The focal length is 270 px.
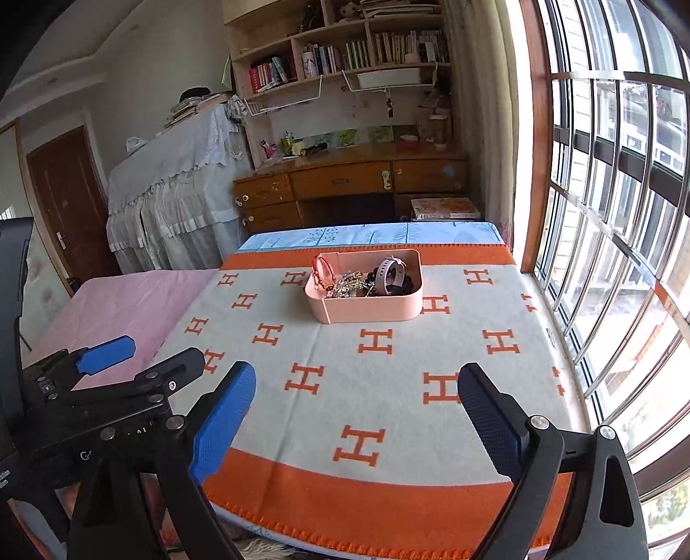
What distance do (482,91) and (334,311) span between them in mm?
798

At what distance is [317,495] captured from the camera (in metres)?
0.208

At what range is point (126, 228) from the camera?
159.9cm

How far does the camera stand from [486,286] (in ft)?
1.370

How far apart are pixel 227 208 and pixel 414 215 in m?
1.052

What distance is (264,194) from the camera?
1347 millimetres

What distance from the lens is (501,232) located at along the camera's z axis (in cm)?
74.0

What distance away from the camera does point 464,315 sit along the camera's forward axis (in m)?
0.377

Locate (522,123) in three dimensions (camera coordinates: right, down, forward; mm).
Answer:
(463, -426, 519)

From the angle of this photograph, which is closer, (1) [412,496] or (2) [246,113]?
(1) [412,496]

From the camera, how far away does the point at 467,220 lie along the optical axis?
91.9cm

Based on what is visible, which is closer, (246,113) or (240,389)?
(240,389)

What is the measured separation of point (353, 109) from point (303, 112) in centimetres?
33.0

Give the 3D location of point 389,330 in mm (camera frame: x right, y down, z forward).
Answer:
(64, 72, 382)

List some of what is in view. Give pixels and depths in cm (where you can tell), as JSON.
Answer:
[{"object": "pale-strapped watch", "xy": [391, 271]}, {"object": "pink open box", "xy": [371, 310], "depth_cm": 38.8}, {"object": "red bracelet", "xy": [322, 269]}, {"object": "orange-and-cream H-pattern blanket", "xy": [345, 344], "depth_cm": 37.4}]

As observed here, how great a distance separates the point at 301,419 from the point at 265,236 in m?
0.576

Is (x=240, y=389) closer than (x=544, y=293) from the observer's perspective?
Yes

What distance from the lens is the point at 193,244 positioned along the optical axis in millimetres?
1516
